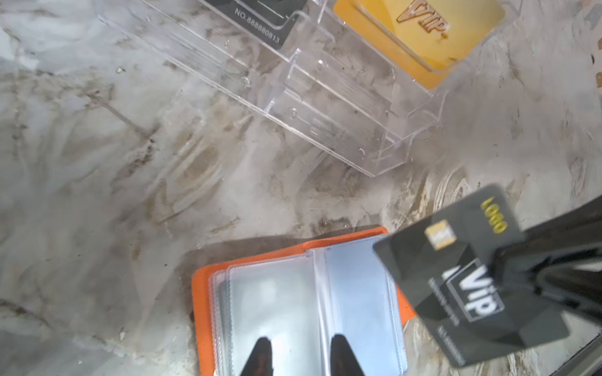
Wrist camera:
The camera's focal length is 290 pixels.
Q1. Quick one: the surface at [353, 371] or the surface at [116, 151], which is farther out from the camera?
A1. The surface at [116, 151].

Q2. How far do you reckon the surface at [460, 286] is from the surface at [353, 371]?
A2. Approximately 7.5 centimetres.

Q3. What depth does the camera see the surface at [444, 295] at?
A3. Approximately 13.0 centimetres.

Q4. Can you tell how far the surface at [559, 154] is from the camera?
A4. Approximately 39.1 centimetres.

